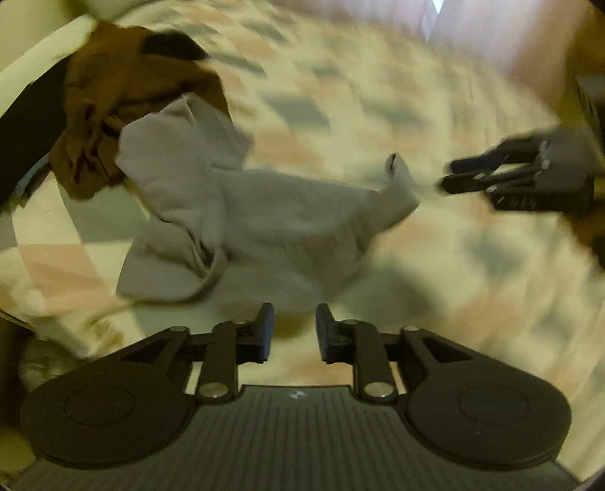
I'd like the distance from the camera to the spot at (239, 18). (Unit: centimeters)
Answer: 76.6
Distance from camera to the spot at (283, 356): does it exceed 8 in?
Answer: yes
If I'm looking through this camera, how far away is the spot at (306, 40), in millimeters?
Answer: 828
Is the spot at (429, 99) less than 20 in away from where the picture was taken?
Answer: no
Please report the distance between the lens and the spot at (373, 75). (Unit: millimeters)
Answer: 763
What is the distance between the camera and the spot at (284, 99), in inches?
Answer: 24.5
